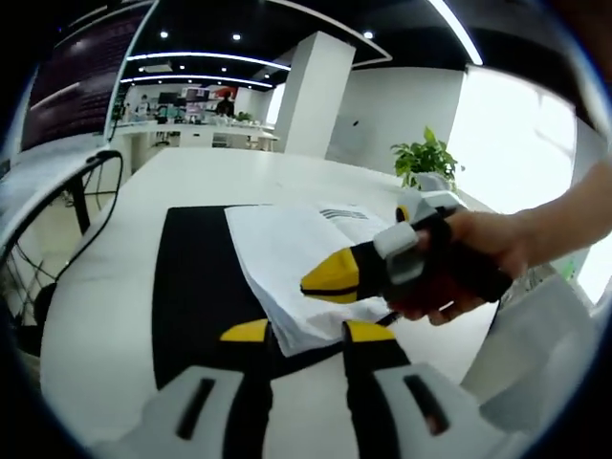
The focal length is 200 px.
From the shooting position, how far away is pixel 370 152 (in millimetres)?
3050

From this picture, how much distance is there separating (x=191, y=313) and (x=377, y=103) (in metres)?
3.753

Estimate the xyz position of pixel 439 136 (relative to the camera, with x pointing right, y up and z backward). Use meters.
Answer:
(1.780, 1.258, -2.077)

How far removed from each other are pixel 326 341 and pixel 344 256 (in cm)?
8.6

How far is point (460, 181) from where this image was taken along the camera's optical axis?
193.4 centimetres

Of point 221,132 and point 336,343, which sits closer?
point 336,343

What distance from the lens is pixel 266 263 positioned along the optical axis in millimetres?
253

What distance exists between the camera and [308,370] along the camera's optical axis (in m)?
0.142

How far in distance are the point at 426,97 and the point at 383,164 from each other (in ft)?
4.422

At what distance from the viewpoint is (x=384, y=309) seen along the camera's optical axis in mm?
218

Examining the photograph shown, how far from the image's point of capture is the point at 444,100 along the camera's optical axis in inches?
74.14

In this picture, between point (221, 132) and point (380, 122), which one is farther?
point (380, 122)

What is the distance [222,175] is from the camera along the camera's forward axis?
525 millimetres

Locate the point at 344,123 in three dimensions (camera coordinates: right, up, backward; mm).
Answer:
(714, 2032, -3455)

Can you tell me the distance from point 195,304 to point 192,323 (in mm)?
24

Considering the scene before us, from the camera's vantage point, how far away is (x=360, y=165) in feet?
10.698

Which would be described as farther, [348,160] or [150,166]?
[348,160]
